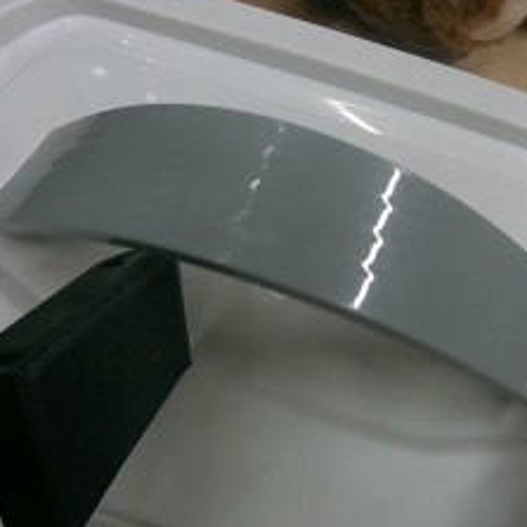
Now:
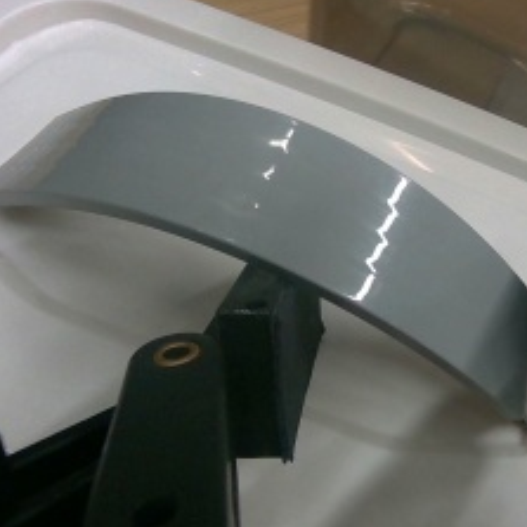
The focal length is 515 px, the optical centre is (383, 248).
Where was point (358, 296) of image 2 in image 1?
moved
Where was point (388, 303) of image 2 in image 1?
moved
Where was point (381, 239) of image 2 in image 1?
moved
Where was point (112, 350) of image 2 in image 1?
out of view
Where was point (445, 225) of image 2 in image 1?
moved
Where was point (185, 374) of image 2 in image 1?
on the gripper
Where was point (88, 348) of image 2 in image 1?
out of view
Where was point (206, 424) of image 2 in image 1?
on the gripper
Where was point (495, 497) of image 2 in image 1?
out of view
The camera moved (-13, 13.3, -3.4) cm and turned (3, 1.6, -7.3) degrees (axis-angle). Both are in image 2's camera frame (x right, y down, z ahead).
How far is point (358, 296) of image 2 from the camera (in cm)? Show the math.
Match in image 1: it moved, so can't triangulate
Estimated depth ≈ 7.5 cm
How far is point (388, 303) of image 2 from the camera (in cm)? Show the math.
Match in image 1: it moved, so can't triangulate
Estimated depth ≈ 7.7 cm
